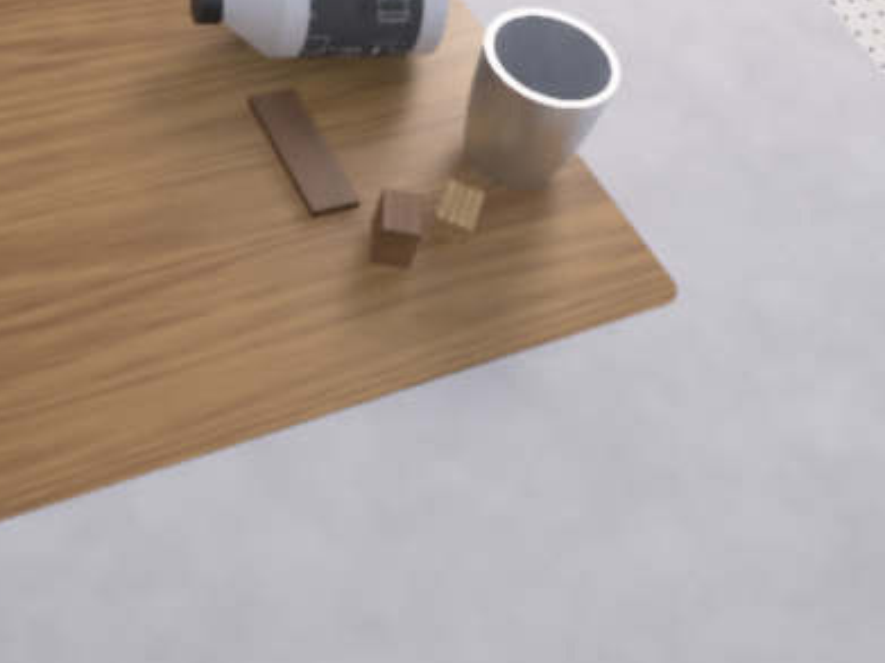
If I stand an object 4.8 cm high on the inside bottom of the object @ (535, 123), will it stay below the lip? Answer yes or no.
Yes.
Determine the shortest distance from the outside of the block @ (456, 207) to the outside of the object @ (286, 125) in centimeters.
4.1
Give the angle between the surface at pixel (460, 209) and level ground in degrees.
0
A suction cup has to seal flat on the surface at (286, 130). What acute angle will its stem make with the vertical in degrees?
1
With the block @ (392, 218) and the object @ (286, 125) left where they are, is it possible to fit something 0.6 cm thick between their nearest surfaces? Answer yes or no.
Yes.
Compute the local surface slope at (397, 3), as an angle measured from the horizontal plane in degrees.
53
